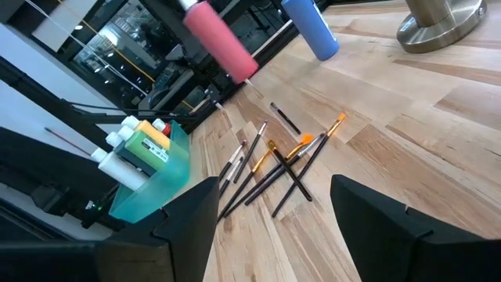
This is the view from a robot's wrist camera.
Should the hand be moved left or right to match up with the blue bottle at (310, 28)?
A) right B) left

A

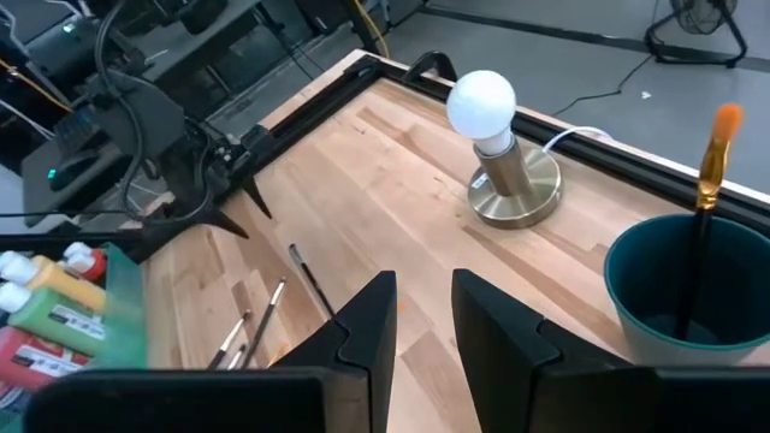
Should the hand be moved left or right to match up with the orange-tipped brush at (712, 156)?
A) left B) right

B

